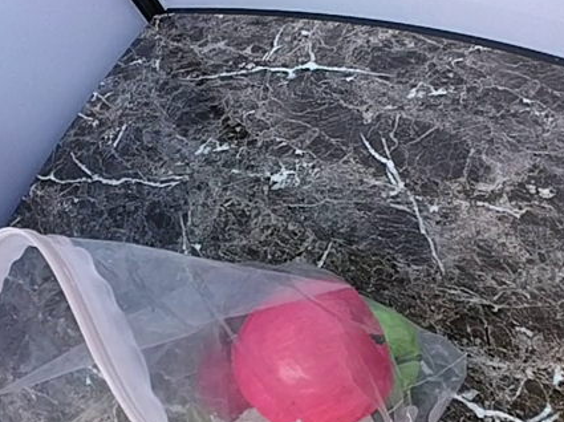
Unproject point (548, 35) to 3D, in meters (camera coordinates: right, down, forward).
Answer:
(0.303, -0.204, 0.433)

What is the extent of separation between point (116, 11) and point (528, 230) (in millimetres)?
719

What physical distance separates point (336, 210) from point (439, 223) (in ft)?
0.33

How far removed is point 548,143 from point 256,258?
310 millimetres

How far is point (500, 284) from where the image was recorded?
13.68 inches

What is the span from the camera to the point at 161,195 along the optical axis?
51.6 cm

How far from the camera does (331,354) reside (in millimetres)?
182

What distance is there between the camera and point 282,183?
46.7 cm

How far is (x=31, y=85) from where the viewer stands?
2.034ft

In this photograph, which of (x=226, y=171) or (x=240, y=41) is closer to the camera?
(x=226, y=171)

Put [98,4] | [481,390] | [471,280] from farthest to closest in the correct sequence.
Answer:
[98,4]
[471,280]
[481,390]

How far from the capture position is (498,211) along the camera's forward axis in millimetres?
378

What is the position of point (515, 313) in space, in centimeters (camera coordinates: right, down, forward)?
(19.2, 8.0, 33.2)

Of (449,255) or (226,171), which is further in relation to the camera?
(226,171)

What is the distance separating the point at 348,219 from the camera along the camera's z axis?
1.388 feet

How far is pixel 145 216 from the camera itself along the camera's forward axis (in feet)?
1.67

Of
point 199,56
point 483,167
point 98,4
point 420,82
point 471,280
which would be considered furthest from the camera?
point 98,4

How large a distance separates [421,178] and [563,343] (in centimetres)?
19.8

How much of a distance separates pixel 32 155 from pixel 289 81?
1.406ft

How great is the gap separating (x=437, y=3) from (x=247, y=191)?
321mm

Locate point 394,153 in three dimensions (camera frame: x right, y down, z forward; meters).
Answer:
(0.112, -0.058, 0.440)

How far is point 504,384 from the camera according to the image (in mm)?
309

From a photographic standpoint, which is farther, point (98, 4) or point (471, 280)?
point (98, 4)
